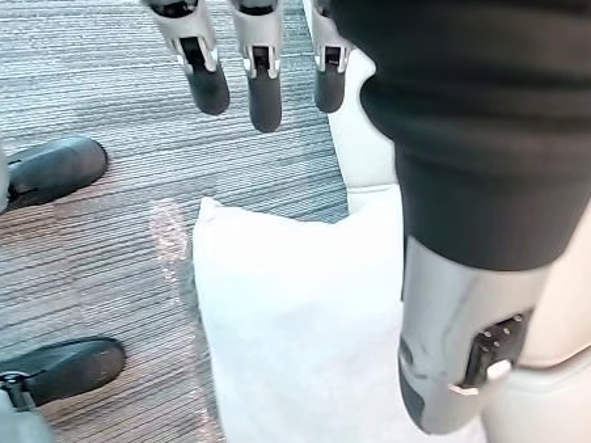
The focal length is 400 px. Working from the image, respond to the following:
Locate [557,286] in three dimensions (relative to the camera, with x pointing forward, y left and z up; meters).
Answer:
(0.356, -0.245, -0.061)

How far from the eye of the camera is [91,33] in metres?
0.57

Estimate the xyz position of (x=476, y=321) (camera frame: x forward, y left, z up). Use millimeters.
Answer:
(71, -33, -18)

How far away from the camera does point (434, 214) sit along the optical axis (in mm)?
63

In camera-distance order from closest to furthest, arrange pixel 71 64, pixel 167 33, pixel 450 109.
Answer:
pixel 450 109 < pixel 167 33 < pixel 71 64

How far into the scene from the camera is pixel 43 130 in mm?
551

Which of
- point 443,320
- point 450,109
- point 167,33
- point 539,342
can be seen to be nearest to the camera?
point 450,109

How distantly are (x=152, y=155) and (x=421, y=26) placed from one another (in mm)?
594

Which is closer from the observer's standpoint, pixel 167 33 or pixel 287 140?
pixel 167 33

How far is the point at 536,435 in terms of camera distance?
394 mm

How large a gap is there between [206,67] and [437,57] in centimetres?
12.0

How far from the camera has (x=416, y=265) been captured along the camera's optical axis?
0.07 metres

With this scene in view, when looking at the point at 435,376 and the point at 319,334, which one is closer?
the point at 435,376

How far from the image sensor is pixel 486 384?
0.08 m

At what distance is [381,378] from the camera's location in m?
0.37

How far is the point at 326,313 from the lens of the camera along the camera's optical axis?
40.1 cm

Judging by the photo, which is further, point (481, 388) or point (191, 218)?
point (191, 218)

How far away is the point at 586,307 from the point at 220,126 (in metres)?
0.53

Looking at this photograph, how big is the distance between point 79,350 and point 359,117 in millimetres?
475

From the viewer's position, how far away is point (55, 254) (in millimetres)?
557

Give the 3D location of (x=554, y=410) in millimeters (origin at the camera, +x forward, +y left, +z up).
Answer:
(380, -254, -185)

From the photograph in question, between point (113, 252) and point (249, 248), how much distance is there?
0.20 metres

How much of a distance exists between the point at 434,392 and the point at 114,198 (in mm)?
571
